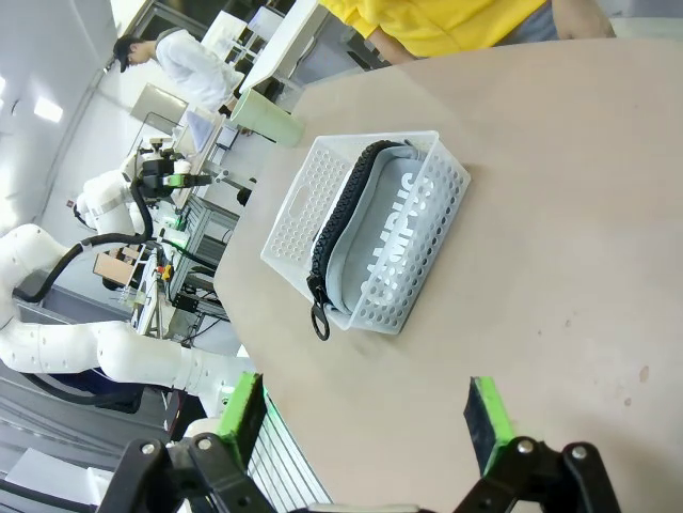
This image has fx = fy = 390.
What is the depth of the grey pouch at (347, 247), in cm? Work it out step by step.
Physical size ≈ 21.6 cm
Opposite edges: (312, 323), (397, 143)
Size in the image = sqrt((397 - 312)^2 + (323 - 143)^2) = 199 px
Distance from the camera = focal length * physical size / size in the image = 390 * 21.6 / 199 = 42.3 cm
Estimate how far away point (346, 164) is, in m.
0.615
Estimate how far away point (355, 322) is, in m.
0.369
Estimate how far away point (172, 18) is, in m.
3.237
